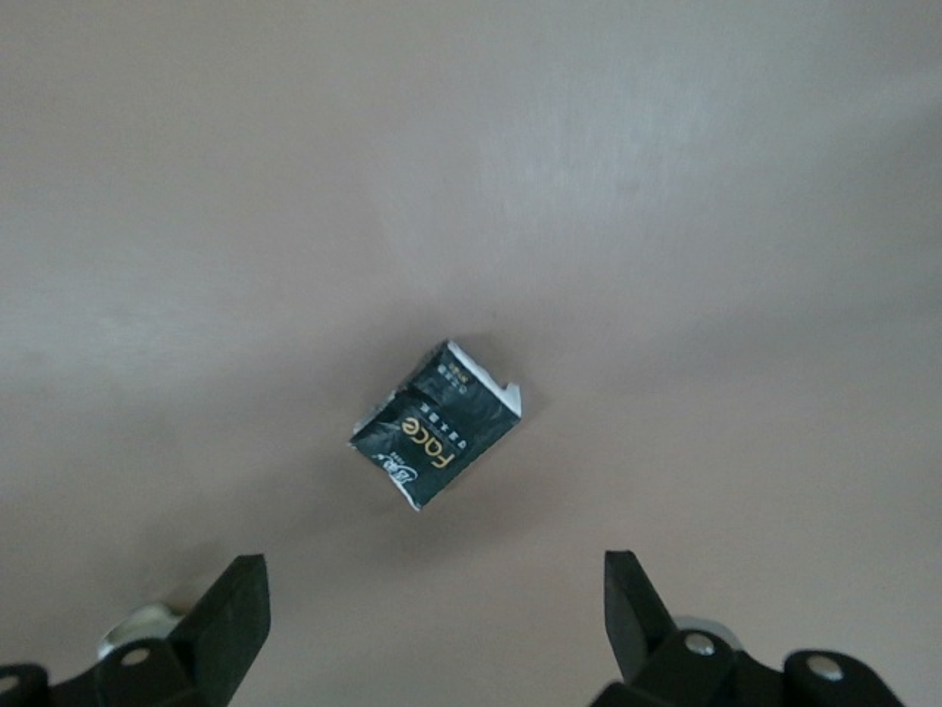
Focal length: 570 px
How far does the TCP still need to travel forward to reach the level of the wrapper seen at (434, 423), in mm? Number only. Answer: 120
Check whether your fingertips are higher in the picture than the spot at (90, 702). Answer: yes
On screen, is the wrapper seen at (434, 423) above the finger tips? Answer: yes
